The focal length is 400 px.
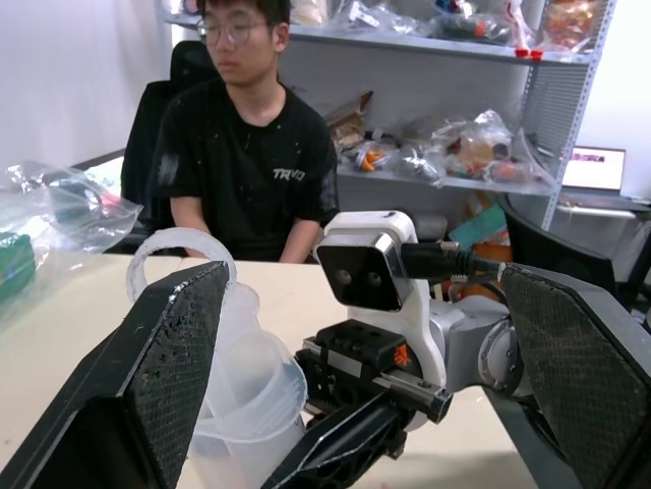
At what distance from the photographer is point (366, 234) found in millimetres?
189

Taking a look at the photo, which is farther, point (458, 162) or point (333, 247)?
point (458, 162)

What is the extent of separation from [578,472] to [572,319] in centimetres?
2.7

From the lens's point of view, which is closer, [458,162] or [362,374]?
[362,374]

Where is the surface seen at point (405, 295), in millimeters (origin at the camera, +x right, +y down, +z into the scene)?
(38, 22, 191)

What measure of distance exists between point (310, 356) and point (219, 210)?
773 millimetres

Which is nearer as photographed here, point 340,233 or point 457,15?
point 340,233

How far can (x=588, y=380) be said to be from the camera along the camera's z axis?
70 millimetres

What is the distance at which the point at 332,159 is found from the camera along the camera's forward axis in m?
0.955

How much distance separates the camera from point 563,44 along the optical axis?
1324mm

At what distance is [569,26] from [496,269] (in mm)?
1548

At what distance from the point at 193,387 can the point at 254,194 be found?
87.1cm

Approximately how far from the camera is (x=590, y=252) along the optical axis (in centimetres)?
71.7

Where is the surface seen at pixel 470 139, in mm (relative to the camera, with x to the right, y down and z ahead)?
(534, -405, 1461)

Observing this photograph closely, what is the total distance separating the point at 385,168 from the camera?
1.471 metres

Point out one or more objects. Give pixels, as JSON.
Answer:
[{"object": "white plunger", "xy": [228, 336]}]

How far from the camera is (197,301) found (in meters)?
0.083

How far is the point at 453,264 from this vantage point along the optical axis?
17.4cm
